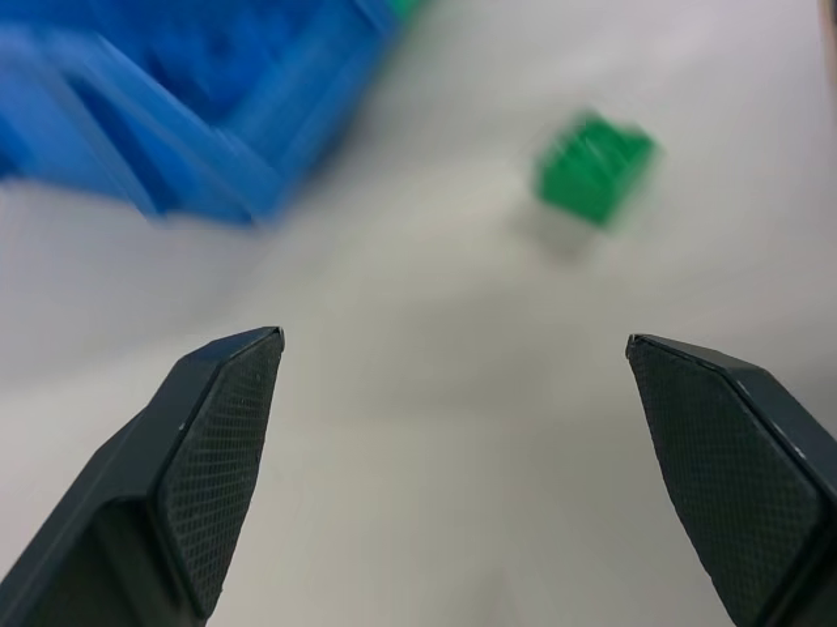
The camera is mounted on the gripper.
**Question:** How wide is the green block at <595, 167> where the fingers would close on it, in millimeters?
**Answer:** 35 millimeters

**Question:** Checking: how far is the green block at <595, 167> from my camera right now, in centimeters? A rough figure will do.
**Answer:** 19 centimeters

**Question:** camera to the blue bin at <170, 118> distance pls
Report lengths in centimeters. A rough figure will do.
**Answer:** 17 centimeters

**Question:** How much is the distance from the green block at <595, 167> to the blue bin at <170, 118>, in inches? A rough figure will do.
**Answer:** 6 inches

